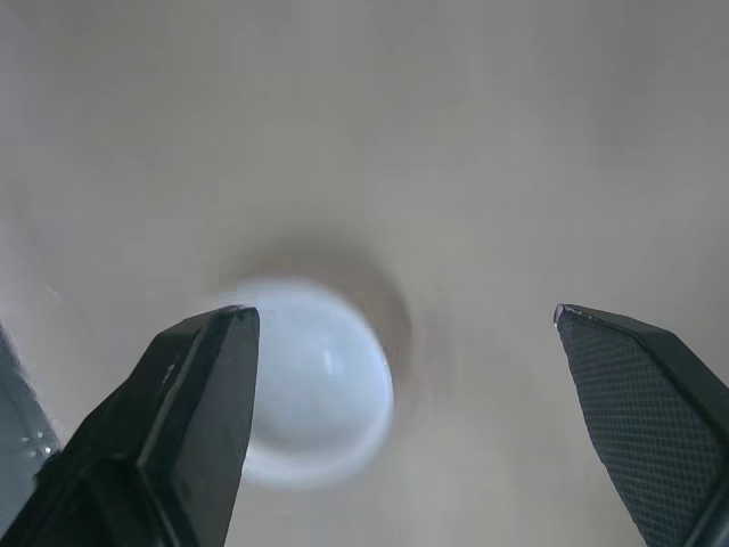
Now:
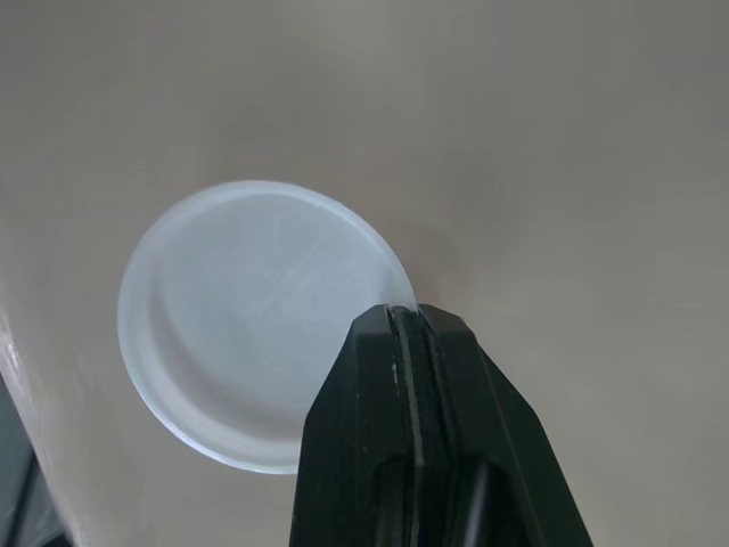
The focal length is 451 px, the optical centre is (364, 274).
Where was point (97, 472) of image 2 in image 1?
[41, 349]
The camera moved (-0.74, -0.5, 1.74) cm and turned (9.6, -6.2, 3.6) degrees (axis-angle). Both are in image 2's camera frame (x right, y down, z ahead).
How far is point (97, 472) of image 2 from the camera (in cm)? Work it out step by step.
Same point in image 1: (41, 349)
Lens distortion: small
Without the rotation = (41, 349) rotated by (-9.6, 6.2, -3.6) degrees = (105, 440)
Parallax in y = 440 - 472 = -32 px
Pixels from centre = 440 - 274 = 166 px
Depth = (focal length * move down - pixels from centre * move ahead) / parallax = (451 * (-0.5) - 166 * 1.74) / (-32) = (-225.5 - 288.84) / (-32) = -514.34 / (-32) = 16.1 cm
